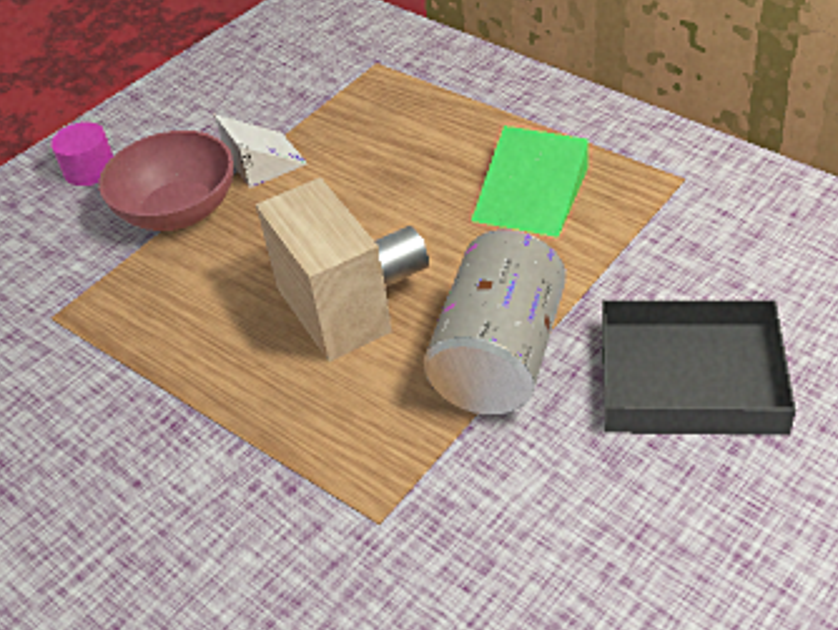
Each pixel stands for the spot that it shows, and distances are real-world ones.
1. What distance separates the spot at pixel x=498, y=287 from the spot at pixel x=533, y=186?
Around 18.4 centimetres.
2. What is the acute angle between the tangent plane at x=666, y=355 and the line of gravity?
Around 90°.
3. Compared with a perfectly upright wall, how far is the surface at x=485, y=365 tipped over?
Around 1°.
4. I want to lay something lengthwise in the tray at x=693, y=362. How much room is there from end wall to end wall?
Around 11.5 centimetres.
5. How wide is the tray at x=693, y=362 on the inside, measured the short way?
Around 9.3 centimetres.
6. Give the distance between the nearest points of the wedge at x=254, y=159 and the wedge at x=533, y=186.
Around 15.9 centimetres.
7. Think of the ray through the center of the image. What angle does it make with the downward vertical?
Around 44°.
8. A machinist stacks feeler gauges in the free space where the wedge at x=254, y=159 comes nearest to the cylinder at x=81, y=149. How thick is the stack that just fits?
Around 9.7 centimetres.
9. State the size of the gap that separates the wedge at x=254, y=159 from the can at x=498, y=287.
Around 21.9 centimetres.
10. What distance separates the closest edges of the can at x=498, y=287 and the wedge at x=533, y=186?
Around 7.4 centimetres.
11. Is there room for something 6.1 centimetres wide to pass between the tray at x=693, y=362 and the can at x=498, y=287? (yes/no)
No.
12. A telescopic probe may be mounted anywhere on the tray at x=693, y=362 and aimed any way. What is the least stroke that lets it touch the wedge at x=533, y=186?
Around 9.5 centimetres.
